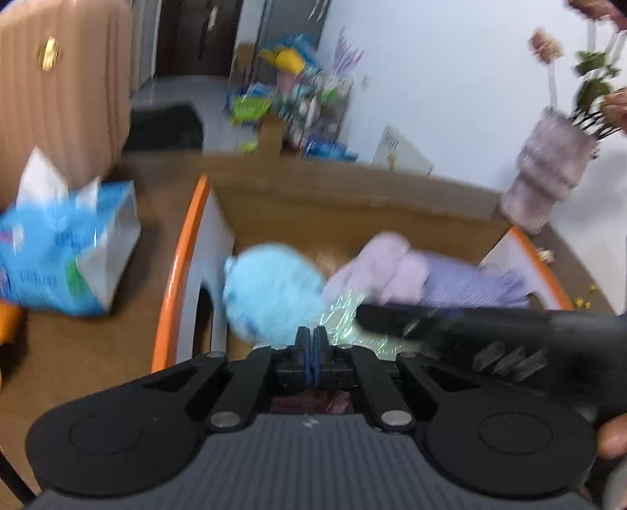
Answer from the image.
- Point to a brown wood table.
= (98, 345)
- Locate the vase and estimate the distance from the camera (inches).
= (549, 173), 14.6 in
- What's the z-distance of the orange-rimmed cardboard box at (353, 204) from the camera, in inches? Number only.
= 9.3
